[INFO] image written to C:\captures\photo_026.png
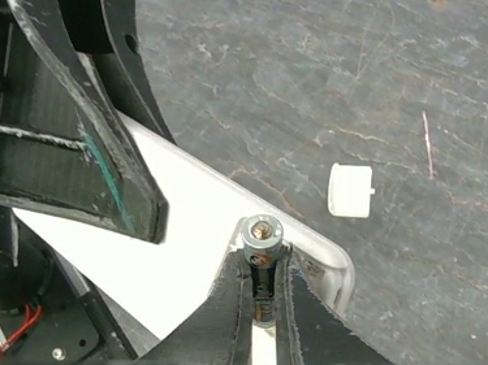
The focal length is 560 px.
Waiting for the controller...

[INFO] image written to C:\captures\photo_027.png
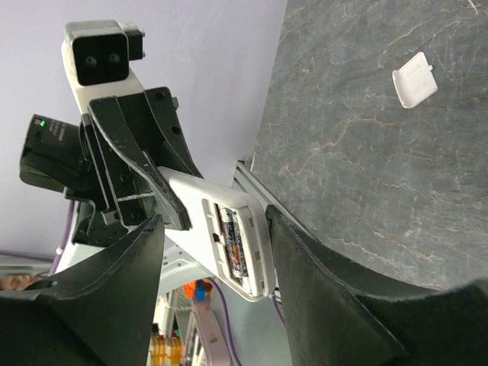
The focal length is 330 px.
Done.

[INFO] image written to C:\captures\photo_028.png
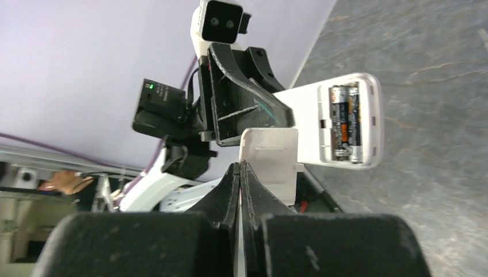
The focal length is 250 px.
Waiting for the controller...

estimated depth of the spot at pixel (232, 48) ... 0.270 meters
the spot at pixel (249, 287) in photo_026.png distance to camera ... 0.115 meters
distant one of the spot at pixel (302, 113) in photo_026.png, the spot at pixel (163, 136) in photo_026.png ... the spot at pixel (302, 113) in photo_026.png
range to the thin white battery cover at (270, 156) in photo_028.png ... 0.148 meters
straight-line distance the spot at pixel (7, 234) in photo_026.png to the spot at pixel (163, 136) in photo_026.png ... 0.271 meters
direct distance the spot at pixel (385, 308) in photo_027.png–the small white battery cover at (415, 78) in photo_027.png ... 0.358 meters
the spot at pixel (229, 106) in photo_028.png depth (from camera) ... 0.239 meters
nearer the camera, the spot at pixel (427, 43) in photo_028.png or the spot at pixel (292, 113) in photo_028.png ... the spot at pixel (292, 113) in photo_028.png
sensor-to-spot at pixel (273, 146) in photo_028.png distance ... 0.148 meters
